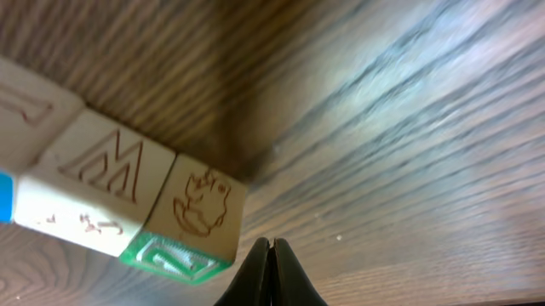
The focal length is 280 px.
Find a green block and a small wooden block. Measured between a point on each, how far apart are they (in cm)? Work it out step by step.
Green block: at (156, 254), depth ≈ 8.3 cm
Small wooden block: at (89, 188), depth ≈ 7.2 cm
Gap across the image ≈ 2.5 cm
Depth gap = 8.3 - 7.2 = 1.1 cm
Straight-line distance = sqrt(gap across the image^2 + depth gap^2) = sqrt(2.5^2 + 1.1^2) = 2.7 cm
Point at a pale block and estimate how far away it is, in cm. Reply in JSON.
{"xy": [40, 107], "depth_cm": 7.5}
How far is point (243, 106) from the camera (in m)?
0.082
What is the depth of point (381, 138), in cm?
8.6
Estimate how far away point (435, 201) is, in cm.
10.5
